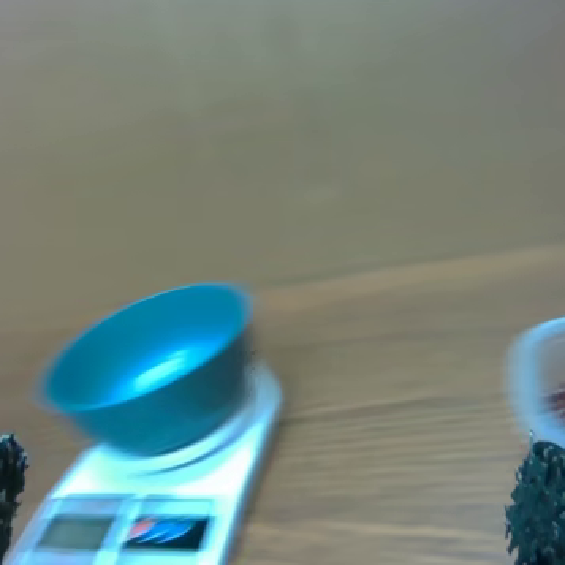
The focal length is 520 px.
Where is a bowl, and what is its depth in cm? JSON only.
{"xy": [163, 391], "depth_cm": 32.8}
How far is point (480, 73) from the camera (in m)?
0.515
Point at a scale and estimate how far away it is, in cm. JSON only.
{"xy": [136, 510], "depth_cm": 35.0}
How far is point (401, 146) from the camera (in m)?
0.569
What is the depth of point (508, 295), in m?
0.495
